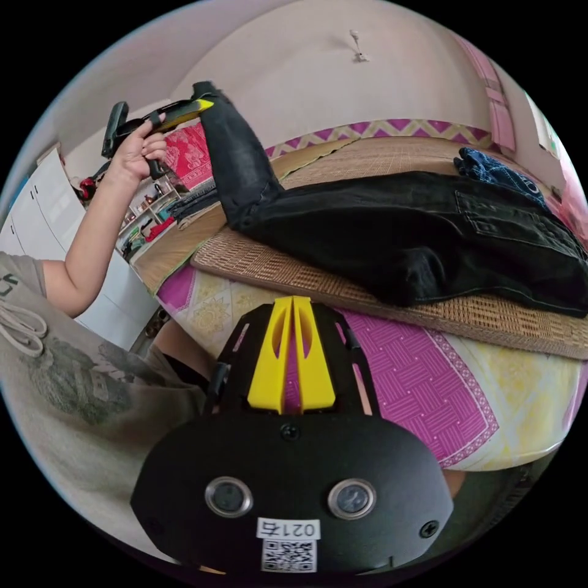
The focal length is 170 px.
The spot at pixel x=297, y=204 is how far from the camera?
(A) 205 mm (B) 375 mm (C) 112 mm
B
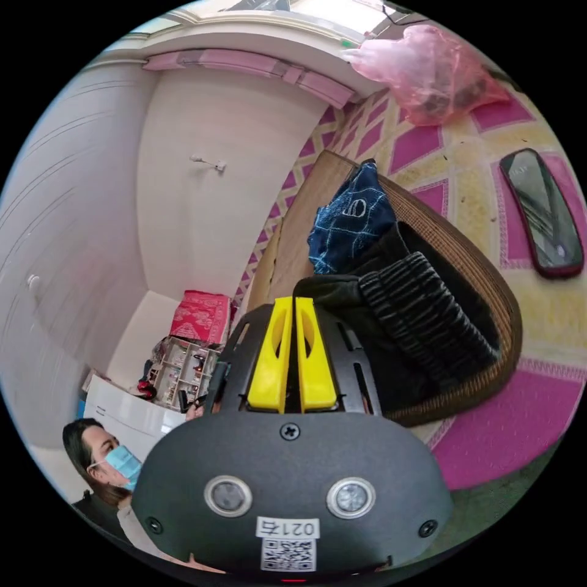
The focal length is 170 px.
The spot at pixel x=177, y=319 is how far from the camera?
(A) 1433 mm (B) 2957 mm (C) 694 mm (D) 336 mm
B
